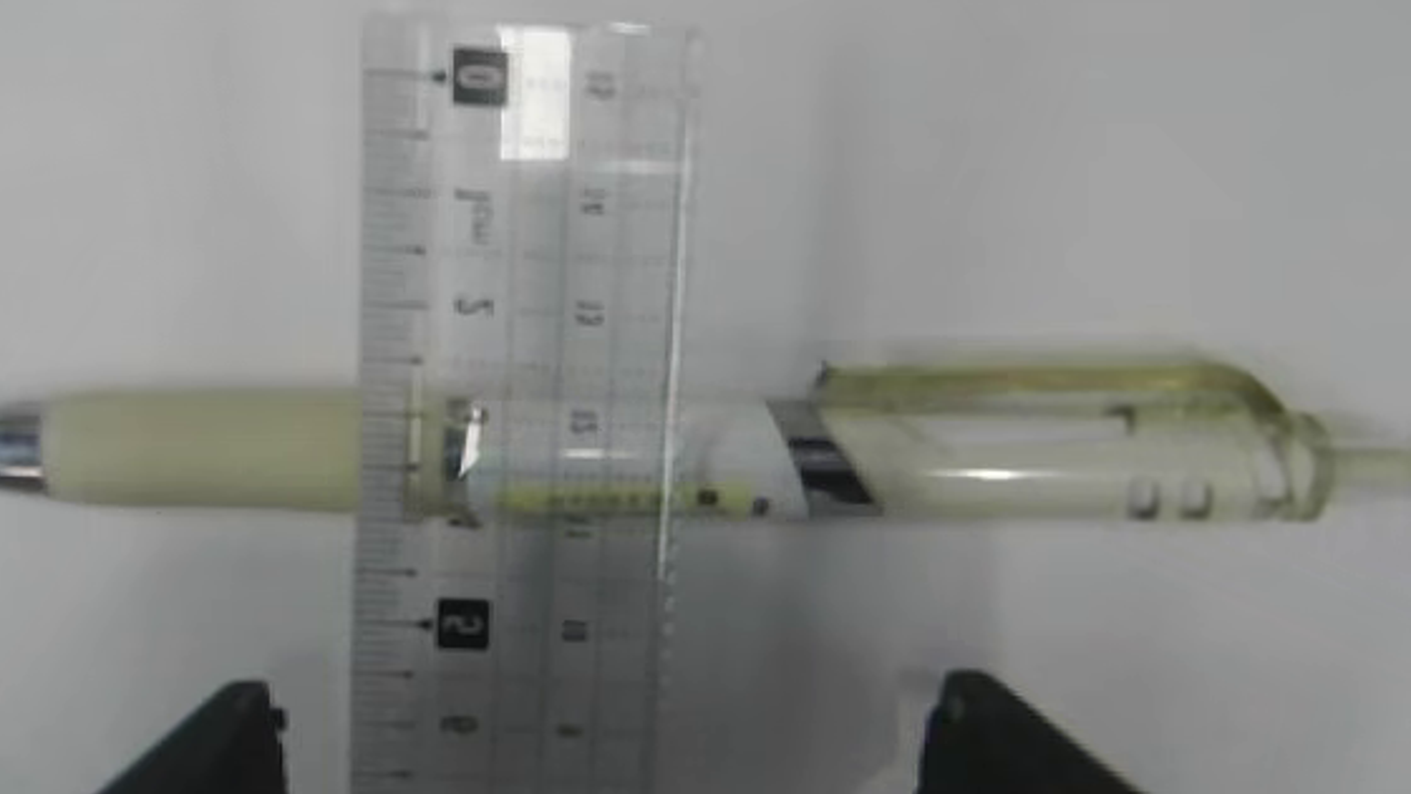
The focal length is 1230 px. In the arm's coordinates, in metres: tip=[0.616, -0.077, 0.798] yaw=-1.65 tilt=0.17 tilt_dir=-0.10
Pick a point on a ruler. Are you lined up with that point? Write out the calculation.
Ruler: at (522, 147)
Where the gripper would land: (598, 714)
Error right in the image ≈ -0.007 m
Error up in the image ≈ 0.054 m
Image right, in the arm's axes = (cos(yaw), sin(yaw)) = (cos(-1.65), sin(-1.65)) = (-0.079, -0.997)
Image up, in the arm's axes = (-sin(yaw), cos(yaw)) = (0.997, -0.079)
Move = error right · image right + error up · image up = -0.007 · (-0.079, -0.997) + 0.054 · (0.997, -0.079) = (0.054, 0.003) m
New position = tip + move = (0.616, -0.077) + (0.054, 0.003) = (0.670, -0.074) m
Length of the move = √(0.054² + 0.003²) = 0.054 m
Lined up (within 0.02 m)? 0.054 ≥ 0.02, so no
